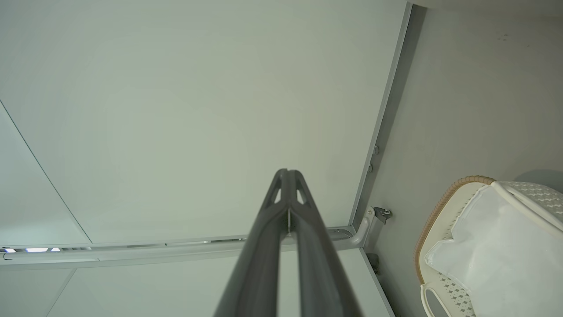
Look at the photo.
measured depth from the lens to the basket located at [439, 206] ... 409 mm
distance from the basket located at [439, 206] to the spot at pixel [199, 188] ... 744 mm
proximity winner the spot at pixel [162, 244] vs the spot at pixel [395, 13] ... the spot at pixel [395, 13]
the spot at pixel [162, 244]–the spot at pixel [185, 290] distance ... 296 mm
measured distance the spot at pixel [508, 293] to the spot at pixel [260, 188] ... 709 mm
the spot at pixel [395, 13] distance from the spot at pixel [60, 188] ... 1238 mm
